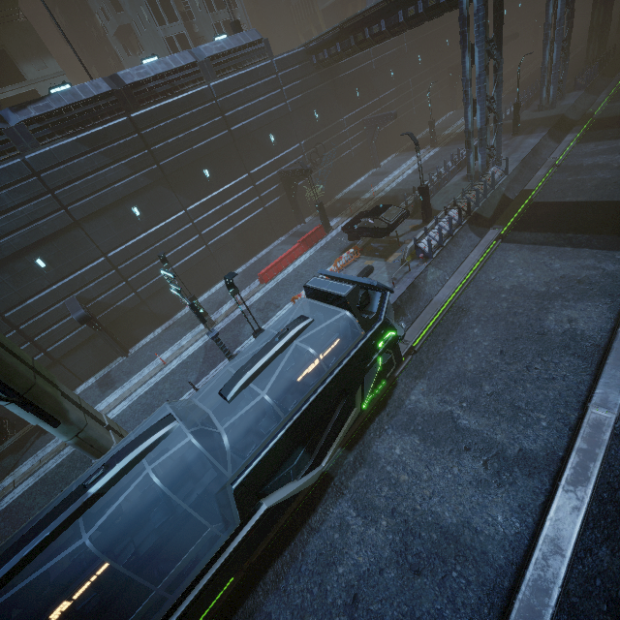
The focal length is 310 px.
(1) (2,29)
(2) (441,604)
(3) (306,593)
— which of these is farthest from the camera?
(1) (2,29)

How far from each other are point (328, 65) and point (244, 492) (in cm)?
3111

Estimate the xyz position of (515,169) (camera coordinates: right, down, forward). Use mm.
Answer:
(14993, -10266, 22578)

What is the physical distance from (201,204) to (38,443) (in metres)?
17.4

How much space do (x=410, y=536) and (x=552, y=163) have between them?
1003 inches

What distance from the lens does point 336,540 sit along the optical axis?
970 centimetres

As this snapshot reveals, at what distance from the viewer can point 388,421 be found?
12.1 meters

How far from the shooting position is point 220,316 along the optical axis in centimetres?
2073

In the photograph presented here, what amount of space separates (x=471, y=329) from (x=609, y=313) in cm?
500

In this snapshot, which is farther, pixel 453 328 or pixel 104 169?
pixel 104 169

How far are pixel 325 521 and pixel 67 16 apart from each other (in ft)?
190

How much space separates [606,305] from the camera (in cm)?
1268

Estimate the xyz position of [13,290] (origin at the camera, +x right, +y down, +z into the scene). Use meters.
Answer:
(-16.31, -1.09, 17.03)

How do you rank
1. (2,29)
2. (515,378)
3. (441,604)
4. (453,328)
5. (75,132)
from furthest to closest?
(2,29) → (75,132) → (453,328) → (515,378) → (441,604)

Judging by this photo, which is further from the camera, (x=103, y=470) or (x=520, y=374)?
(x=520, y=374)

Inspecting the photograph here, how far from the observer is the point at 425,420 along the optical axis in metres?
11.6

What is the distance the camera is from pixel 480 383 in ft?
39.4

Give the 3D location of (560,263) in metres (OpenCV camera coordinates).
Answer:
(12.40, -2.33, 15.35)

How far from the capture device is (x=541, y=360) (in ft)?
38.9

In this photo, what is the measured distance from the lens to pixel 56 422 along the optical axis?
318 inches

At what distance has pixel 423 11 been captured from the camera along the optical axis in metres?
18.6

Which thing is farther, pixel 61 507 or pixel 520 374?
pixel 520 374

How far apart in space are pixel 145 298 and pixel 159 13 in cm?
2898
